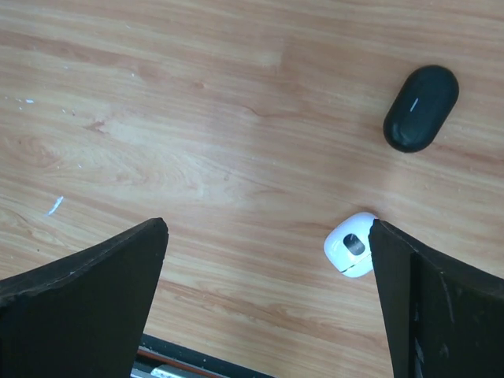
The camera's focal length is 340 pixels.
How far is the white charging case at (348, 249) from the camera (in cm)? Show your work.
Physical size ≈ 5.0 cm
Opposite edges: (346, 276), (351, 216)
Size in pixels = √((351 - 346)² + (276 - 216)²) = 60 px
Depth = focal length · physical size / size in pixels = 340 · 5.0 / 60 = 28.3 cm
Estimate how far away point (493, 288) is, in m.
0.073
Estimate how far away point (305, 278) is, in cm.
31.2
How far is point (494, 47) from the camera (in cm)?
25.0
